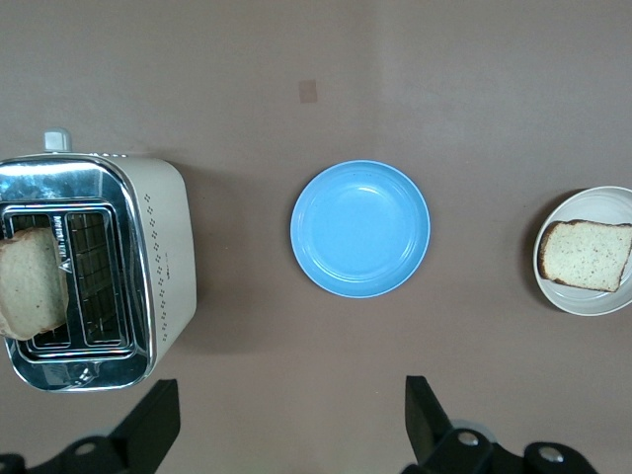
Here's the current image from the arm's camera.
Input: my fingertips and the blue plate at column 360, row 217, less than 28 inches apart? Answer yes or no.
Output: yes
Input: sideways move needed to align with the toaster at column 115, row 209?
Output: That's 7.4 inches left.
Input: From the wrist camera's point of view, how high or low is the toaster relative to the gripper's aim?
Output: Go 2.9 inches up.
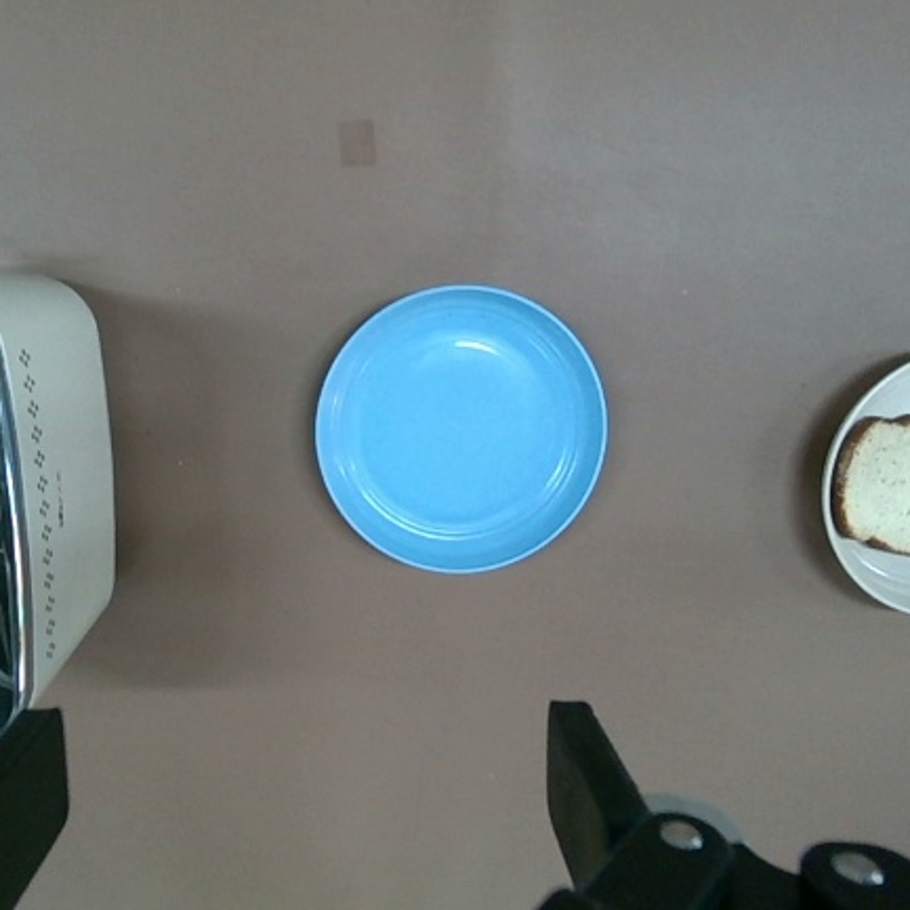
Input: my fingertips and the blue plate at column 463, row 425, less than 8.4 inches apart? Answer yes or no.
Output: no
